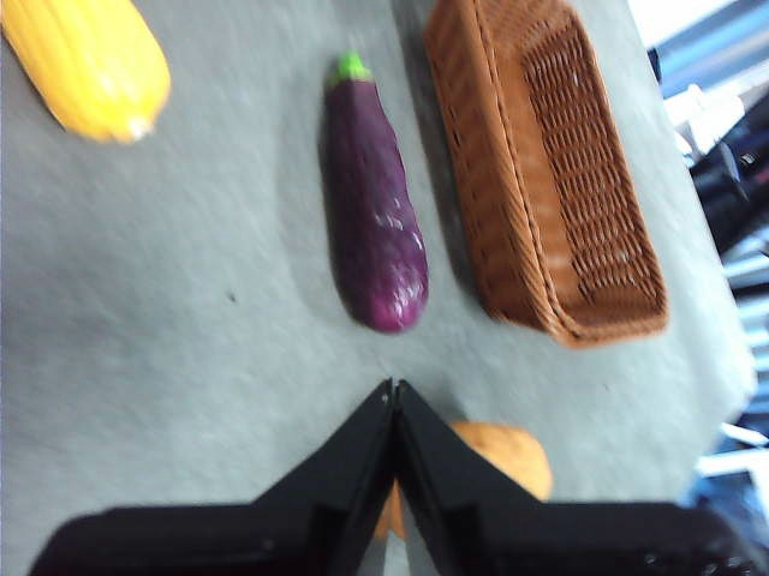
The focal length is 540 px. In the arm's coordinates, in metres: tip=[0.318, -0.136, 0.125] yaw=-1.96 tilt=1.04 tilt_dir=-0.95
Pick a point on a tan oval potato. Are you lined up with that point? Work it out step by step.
Tan oval potato: at (504, 449)
Spot straight below the gripper: (193, 458)
Error right in the picture ≈ 0.125 m
Error up in the picture ≈ 0.010 m
Picture right, in the arm's axes = (cos(yaw), sin(yaw)) = (cos(-1.96), sin(-1.96)) = (-0.379, -0.925)
Picture up, in the arm's axes = (-sin(yaw), cos(yaw)) = (0.925, -0.379)
Move = error right × picture right + error up × picture up = 0.125 × (-0.379, -0.925) + 0.010 × (0.925, -0.379) = (-0.038, -0.119) m
Goal = tip + move = (0.318, -0.136) + (-0.038, -0.119) = (0.280, -0.255) m
Distance to move = √((-0.038)² + (-0.119)²) = 0.125 m
Lined up (within 0.02 m)? 0.125 ≥ 0.02, so no
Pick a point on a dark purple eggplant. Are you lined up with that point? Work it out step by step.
Dark purple eggplant: at (374, 210)
Spot straight below the gripper: (193, 458)
Error right in the picture ≈ 0.057 m
Error up in the picture ≈ 0.120 m
Picture right, in the arm's axes = (cos(yaw), sin(yaw)) = (cos(-1.96), sin(-1.96)) = (-0.379, -0.925)
Picture up, in the arm's axes = (-sin(yaw), cos(yaw)) = (0.925, -0.379)
Move = error right × picture right + error up × picture up = 0.057 × (-0.379, -0.925) + 0.120 × (0.925, -0.379) = (0.089, -0.098) m
Goal = tip + move = (0.318, -0.136) + (0.089, -0.098) = (0.407, -0.234) m
Distance to move = √(0.089² + (-0.098)²) = 0.132 m
Lined up (within 0.02 m)? 0.132 ≥ 0.02, so no
